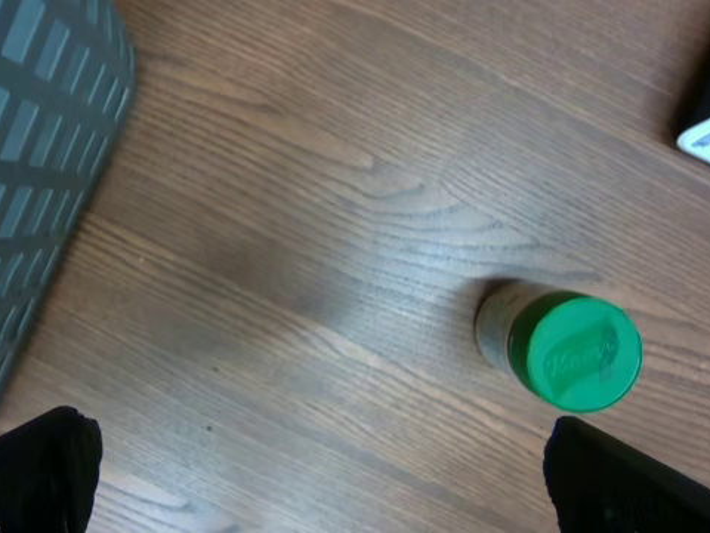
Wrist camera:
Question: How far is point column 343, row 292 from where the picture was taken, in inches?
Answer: 13.5 inches, roughly.

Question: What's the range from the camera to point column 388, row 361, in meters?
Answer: About 0.350 meters from the camera.

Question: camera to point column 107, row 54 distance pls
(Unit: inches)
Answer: Roughly 9.4 inches from the viewpoint.

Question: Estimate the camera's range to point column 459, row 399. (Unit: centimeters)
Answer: Roughly 35.7 centimeters.

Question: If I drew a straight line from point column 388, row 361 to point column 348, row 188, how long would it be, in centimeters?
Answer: Estimated: 12.7 centimeters.

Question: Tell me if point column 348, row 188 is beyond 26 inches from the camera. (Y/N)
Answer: N.

